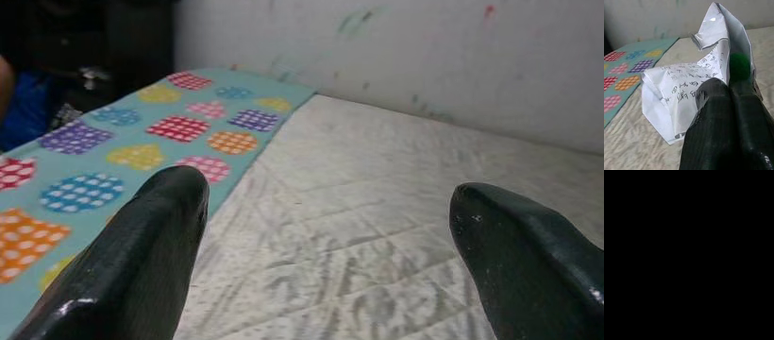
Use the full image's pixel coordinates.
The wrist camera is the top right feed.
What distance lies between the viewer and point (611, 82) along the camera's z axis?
106.4 centimetres

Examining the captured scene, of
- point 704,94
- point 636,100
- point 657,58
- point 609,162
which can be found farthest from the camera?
point 657,58

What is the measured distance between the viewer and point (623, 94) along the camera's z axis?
3.070 ft

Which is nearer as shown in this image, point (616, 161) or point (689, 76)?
point (689, 76)

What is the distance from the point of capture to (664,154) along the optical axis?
57.4 cm

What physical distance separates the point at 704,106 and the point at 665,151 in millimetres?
546

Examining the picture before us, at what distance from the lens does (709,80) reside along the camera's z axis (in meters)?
0.104

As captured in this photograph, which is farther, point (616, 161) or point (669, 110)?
point (616, 161)

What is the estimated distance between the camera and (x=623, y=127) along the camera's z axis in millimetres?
736

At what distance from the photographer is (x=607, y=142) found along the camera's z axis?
69.0 centimetres

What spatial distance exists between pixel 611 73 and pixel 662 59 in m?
0.295

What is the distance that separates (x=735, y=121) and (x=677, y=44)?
127.5 centimetres

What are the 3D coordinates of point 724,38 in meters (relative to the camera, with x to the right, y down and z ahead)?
(0.020, -0.027, 0.112)

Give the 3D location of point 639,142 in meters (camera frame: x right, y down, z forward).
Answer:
(-0.153, 0.179, 0.647)

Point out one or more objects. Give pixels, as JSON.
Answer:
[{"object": "crumpled paper", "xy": [697, 81]}]

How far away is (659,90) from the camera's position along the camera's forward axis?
0.134m

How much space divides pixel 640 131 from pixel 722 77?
63.5 centimetres

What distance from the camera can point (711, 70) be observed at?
129 millimetres
